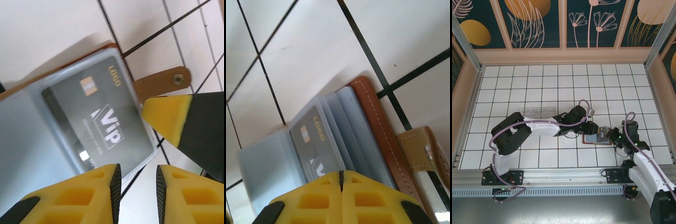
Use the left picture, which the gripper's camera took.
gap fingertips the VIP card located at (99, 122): 0.066 metres
